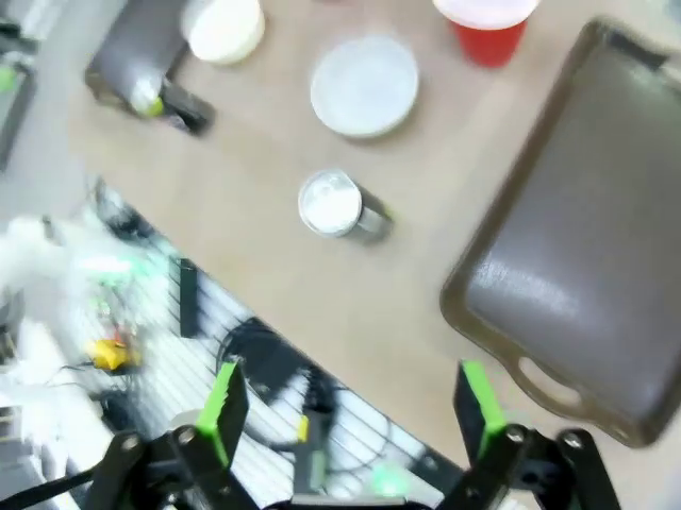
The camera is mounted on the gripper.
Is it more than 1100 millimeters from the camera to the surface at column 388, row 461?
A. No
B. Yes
A. No
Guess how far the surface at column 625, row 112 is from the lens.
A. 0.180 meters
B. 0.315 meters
B. 0.315 meters
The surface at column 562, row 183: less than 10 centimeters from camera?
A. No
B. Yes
A. No
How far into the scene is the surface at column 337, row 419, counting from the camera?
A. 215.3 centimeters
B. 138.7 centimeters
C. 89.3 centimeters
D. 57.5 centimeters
D. 57.5 centimeters
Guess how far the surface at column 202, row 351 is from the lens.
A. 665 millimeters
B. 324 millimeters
A. 665 millimeters
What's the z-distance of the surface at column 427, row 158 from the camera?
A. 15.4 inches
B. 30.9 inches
A. 15.4 inches
